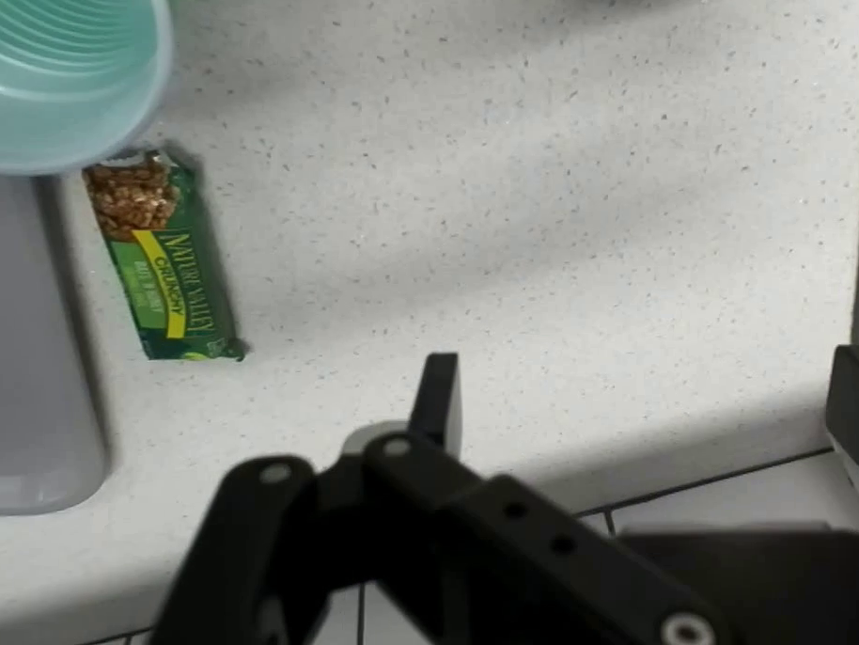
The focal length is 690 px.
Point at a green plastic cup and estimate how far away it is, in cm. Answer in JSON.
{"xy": [40, 41], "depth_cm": 21.6}
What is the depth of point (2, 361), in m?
0.366
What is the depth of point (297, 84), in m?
0.296
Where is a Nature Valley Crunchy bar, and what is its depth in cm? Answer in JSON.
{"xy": [140, 185], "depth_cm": 29.9}
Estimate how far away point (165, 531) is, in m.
0.485
